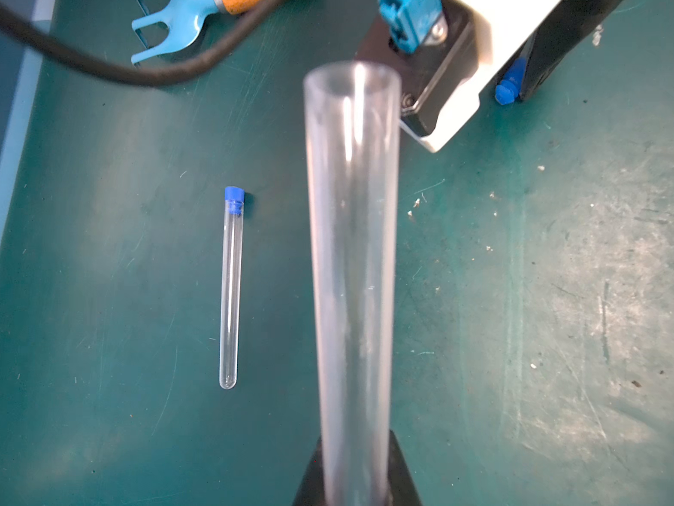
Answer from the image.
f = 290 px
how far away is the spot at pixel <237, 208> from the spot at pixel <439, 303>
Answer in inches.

Estimated: 7.1 inches.

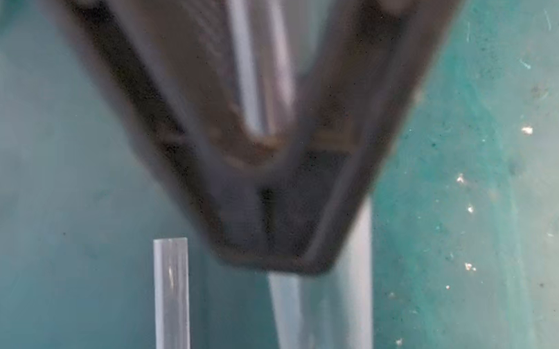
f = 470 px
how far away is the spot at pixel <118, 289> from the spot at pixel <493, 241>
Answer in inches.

Estimated: 7.1 inches.

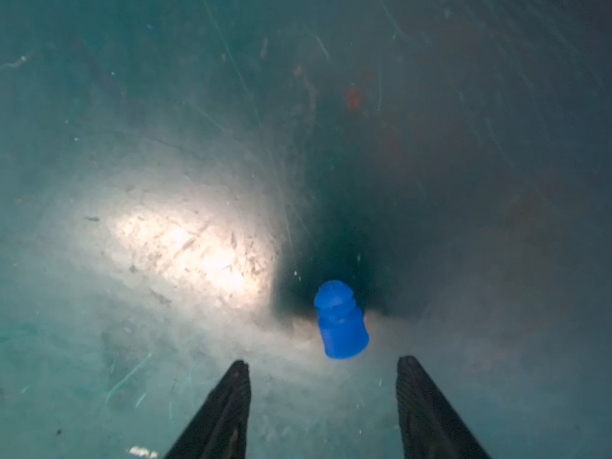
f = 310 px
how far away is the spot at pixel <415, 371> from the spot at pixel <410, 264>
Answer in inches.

Estimated: 1.3 inches.

